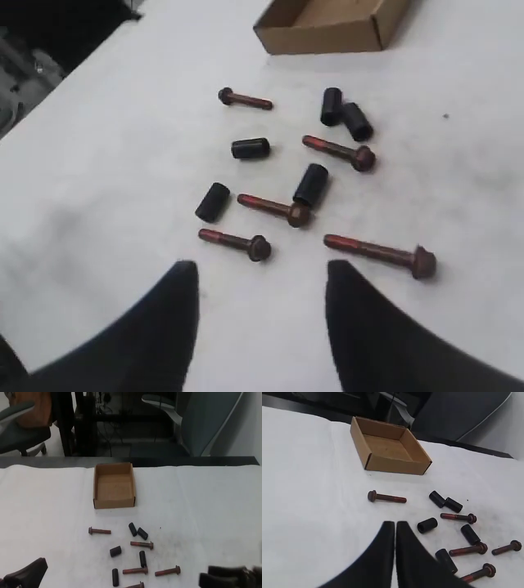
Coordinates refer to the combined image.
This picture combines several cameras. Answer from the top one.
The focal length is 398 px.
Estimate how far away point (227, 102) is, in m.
0.456
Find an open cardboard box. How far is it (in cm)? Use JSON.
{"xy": [331, 24], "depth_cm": 39.9}
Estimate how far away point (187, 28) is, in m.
0.650
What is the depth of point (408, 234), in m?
0.266
